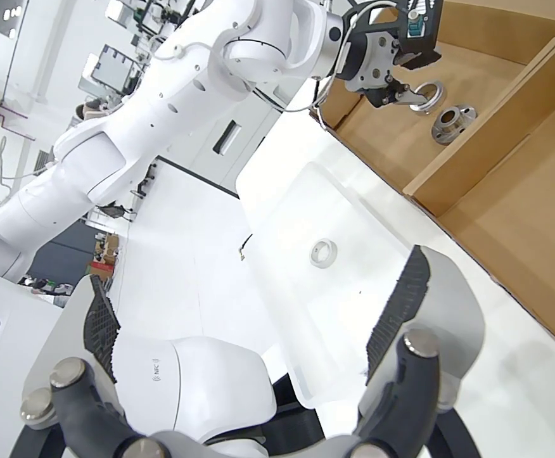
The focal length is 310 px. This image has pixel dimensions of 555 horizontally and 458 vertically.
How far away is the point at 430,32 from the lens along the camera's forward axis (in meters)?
0.314

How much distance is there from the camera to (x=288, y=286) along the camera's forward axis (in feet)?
1.863

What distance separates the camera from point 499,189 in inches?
13.79

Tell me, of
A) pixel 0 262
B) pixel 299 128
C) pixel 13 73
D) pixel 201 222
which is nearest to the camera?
pixel 0 262

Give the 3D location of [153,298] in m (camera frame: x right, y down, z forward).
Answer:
(-1.403, 0.766, 3.198)

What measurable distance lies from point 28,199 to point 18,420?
0.293 m

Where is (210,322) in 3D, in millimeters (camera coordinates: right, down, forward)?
(-540, 702, 2203)

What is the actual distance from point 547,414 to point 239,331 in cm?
175.8

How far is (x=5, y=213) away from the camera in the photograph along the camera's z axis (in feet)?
1.375

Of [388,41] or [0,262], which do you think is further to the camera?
[0,262]

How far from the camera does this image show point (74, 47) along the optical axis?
4.666 meters

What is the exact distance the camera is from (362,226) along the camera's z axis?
48.4 cm

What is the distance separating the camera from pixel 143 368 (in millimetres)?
440

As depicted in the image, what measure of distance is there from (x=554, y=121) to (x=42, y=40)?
6.493 metres

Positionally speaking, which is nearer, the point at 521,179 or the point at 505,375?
the point at 505,375

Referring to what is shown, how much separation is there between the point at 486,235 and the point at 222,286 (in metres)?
2.062

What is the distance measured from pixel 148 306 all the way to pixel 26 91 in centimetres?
467.4

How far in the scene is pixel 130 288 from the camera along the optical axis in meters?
3.873

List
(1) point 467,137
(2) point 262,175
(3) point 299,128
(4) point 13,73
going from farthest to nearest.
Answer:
(4) point 13,73, (2) point 262,175, (3) point 299,128, (1) point 467,137

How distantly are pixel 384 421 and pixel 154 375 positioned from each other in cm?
47.6

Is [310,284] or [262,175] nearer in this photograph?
[310,284]

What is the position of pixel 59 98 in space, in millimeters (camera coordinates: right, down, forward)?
(-3788, -2258, 5104)

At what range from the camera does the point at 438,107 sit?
1.504 feet
